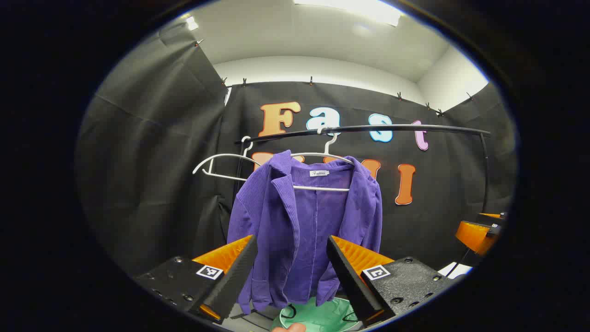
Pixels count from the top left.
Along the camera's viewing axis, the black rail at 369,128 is 32.4 centimeters out.
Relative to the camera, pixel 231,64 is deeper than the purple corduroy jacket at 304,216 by 105.2 centimeters.
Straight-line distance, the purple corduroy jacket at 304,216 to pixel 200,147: 74.7 centimeters.
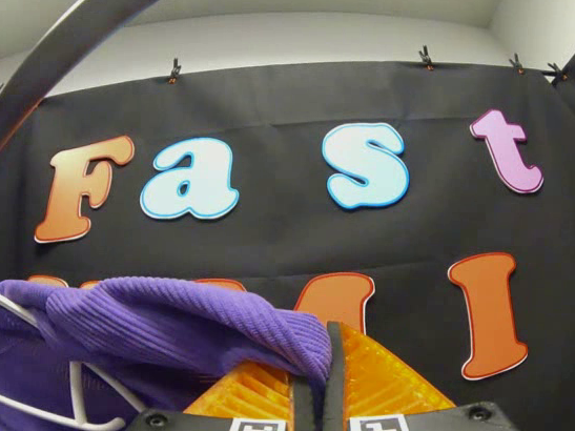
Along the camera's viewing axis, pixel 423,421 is 6.8 centimeters out.
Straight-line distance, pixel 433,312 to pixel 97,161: 91.2 centimeters.
